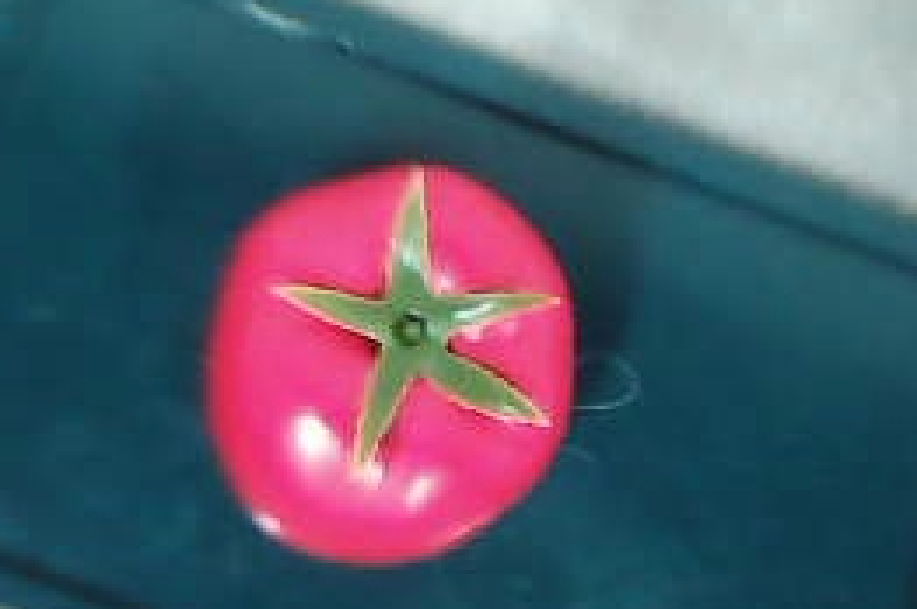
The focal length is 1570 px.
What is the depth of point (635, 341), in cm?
37.2
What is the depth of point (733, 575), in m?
0.362
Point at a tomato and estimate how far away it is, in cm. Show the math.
Position in the image: (390, 341)
Edges: (390, 169), (390, 561)
Size in the image = 561 − 169 = 392 px
True size ≈ 7.8 cm
Distance from the camera = focal length × true size ÷ size in the image = 1570 × 7.8 ÷ 392 = 31.2 cm
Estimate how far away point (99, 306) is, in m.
0.369
